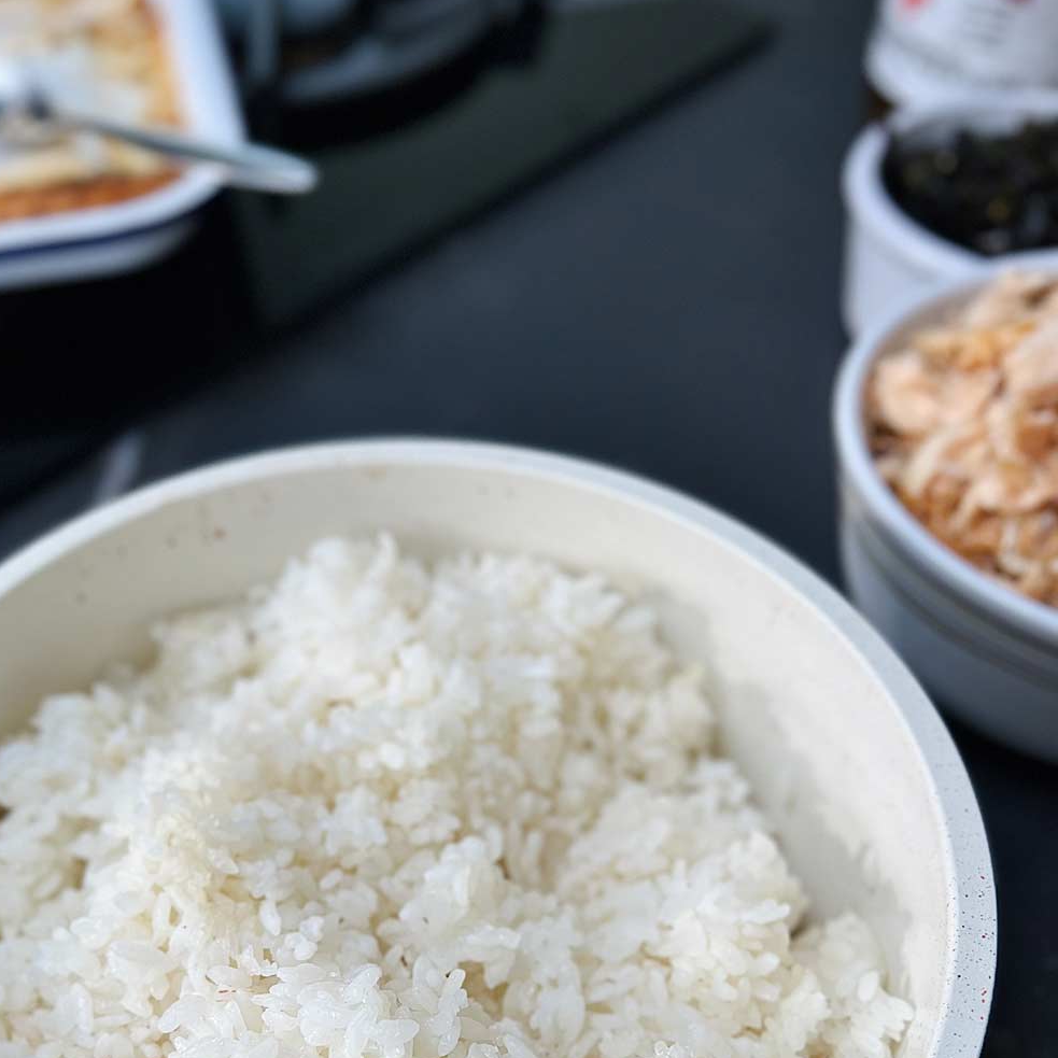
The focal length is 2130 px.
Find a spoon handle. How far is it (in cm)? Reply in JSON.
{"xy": [227, 156], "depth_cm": 81.5}
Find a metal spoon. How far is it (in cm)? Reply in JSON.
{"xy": [41, 121], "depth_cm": 84.3}
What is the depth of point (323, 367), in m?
0.84
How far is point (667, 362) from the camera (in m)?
0.84
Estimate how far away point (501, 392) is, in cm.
82.9
